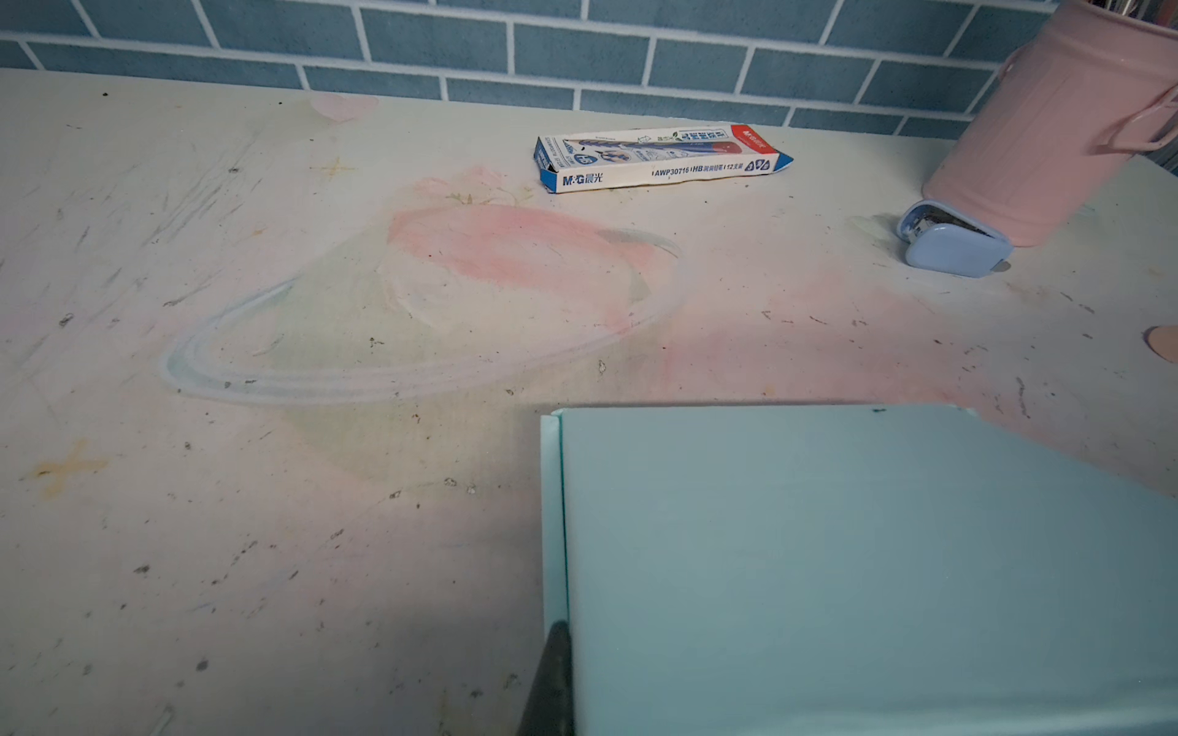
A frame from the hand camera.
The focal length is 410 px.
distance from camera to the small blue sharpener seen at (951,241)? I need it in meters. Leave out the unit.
0.267

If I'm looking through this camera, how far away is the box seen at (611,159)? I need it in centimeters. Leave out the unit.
29.7

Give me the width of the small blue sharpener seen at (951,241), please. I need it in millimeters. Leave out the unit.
39

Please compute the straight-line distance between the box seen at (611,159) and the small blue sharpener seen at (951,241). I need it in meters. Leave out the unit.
0.229

